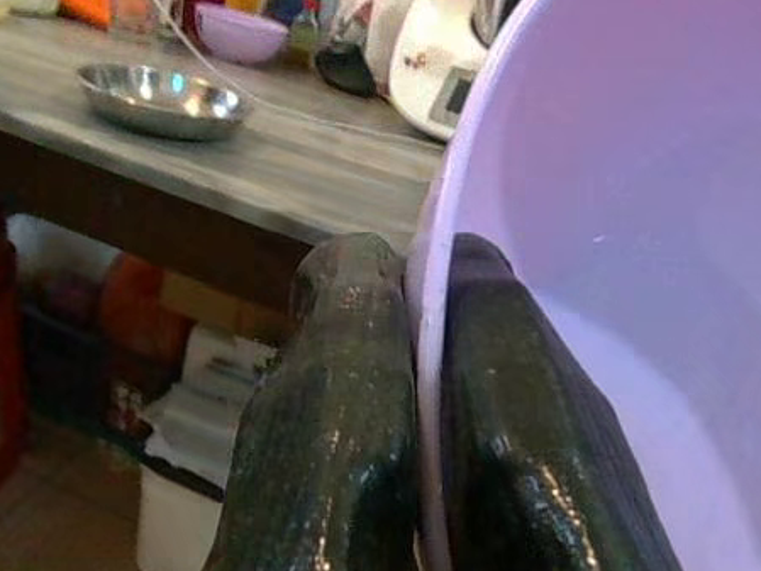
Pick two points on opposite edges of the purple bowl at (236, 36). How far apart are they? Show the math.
Physical size ≈ 12.3 cm
Opposite edges: (197, 25), (280, 48)
Size in the image = √((280 − 197)² + (48 − 25)²) = 86 px
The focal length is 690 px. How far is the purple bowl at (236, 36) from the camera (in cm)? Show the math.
Distance from the camera = focal length × physical size / size in the image = 690 × 12.3 / 86 = 98.7 cm
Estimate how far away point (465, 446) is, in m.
0.06
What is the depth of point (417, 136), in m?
0.87
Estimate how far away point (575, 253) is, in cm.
12.2
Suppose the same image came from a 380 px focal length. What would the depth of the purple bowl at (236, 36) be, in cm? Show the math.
Distance from the camera = focal length × physical size / size in the image = 380 × 12.3 / 86 = 54.3 cm
